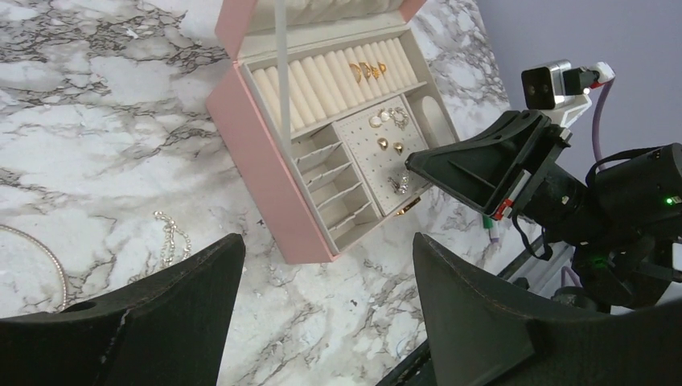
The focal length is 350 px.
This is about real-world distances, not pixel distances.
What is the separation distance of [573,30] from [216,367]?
2.504 ft

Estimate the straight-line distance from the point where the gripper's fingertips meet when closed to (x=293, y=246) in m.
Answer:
0.173

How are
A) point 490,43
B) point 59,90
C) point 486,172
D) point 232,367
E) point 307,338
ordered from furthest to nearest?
point 490,43 > point 307,338 > point 486,172 > point 232,367 > point 59,90

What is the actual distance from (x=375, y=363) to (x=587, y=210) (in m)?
0.266

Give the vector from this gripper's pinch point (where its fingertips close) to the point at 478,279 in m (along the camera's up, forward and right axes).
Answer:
(-0.003, -0.056, 0.043)

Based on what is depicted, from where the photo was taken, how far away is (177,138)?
30.0 centimetres

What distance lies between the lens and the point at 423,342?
43.4 centimetres

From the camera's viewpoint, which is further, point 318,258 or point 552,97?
point 552,97

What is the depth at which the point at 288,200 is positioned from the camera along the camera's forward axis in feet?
0.931

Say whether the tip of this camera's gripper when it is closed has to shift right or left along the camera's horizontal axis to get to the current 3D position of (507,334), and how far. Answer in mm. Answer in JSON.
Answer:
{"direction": "right", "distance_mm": 38}

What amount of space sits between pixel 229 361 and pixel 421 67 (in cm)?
35.9

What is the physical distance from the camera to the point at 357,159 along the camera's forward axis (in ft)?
1.038

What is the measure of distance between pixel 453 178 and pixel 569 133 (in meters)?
0.099

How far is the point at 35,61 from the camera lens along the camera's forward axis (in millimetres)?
250

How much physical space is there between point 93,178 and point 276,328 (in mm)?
196

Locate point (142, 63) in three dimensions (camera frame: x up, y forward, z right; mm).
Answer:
(114, 293, -171)

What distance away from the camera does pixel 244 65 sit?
254 mm

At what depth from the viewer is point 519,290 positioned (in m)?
0.087

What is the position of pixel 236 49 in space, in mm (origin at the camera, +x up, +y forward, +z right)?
(105, 247, -77)

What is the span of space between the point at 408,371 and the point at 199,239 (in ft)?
0.934

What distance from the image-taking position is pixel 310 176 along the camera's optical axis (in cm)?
32.2

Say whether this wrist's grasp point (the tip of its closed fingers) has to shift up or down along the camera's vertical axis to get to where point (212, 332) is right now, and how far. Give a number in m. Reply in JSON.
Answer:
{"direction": "down", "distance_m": 0.025}

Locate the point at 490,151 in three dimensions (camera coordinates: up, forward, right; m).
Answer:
(0.041, 0.311, 0.131)

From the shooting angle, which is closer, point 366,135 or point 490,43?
point 366,135

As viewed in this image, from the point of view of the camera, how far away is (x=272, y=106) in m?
0.279

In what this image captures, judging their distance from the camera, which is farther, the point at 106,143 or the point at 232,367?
the point at 232,367

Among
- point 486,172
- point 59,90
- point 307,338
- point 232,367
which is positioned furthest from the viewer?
point 307,338
